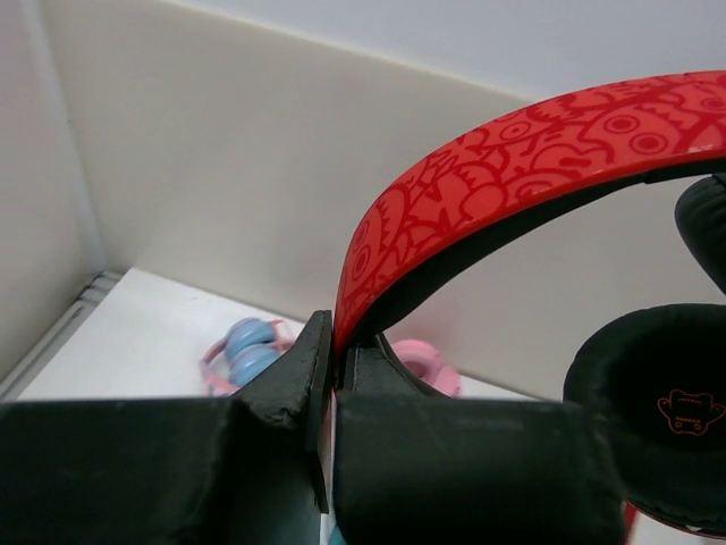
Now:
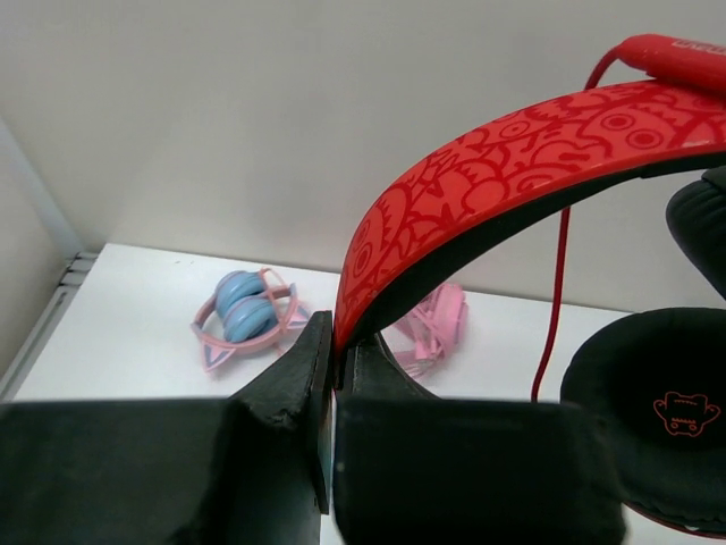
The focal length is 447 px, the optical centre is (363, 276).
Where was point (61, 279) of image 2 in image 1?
[81, 294]
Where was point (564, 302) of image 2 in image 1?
hidden
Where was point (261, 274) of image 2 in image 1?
[274, 324]
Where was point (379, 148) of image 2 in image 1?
hidden
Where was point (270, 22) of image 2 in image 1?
[338, 112]
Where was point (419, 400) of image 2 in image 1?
on the gripper
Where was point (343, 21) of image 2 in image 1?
[400, 124]
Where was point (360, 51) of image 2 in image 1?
[409, 150]
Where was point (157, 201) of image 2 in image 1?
[191, 239]
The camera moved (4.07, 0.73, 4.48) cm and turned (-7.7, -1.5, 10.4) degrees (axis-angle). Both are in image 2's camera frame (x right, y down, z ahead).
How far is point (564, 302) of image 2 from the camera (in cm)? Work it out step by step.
In image 1: hidden, so can't triangulate
Estimated depth ≈ 83.4 cm
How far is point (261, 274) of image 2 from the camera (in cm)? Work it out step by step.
In image 1: (274, 324)
Lens distortion: small
Corrected for the turn = (274, 324) rotated by (7.7, 1.5, -10.4) degrees = (291, 278)
Parallax in x = 291 - 261 = 30 px
Pixels from centre = 291 - 363 = -72 px
Depth = (focal length · move right - pixels from centre · move ahead) / parallax = (447 · 4.07 - (-72) · 4.48) / 30 = (1819.29 - (-322.56)) / 30 = 2141.85 / 30 = 71.4 cm
